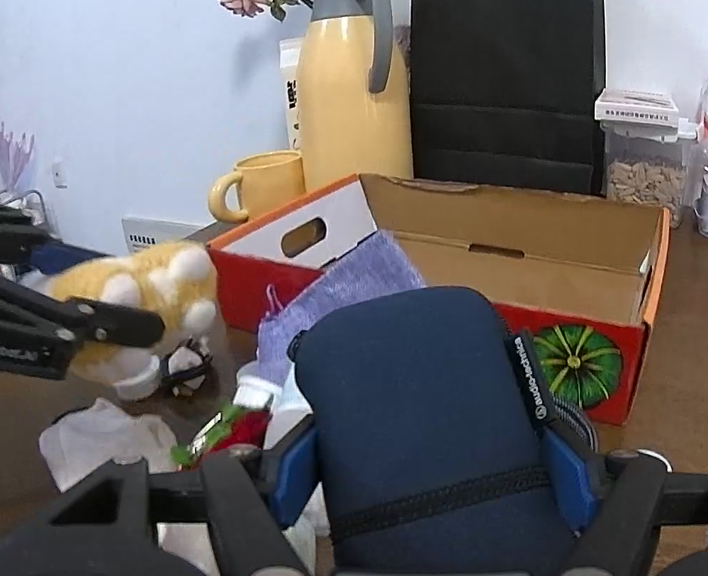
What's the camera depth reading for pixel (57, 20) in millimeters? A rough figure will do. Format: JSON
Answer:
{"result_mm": 1252}
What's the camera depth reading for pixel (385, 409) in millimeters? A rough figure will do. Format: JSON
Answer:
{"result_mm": 124}
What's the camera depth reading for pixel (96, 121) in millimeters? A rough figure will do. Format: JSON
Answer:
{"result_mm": 1307}
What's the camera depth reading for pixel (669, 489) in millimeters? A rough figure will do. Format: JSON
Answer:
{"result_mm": 76}
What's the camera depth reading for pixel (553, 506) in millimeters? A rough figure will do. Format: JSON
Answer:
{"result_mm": 105}
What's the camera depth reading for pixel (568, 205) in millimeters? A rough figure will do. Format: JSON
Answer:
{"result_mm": 456}
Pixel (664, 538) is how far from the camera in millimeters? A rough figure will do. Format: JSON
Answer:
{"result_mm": 197}
